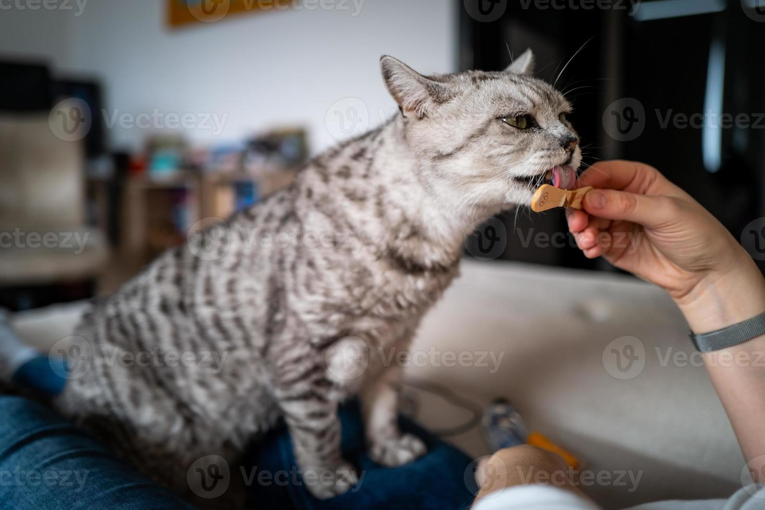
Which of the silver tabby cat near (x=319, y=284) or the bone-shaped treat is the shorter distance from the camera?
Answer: The bone-shaped treat.
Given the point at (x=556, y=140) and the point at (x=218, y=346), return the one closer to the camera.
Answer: The point at (x=556, y=140).
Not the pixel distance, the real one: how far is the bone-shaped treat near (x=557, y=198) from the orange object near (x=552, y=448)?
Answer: ~198 millimetres.
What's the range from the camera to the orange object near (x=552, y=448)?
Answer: ~452 millimetres.
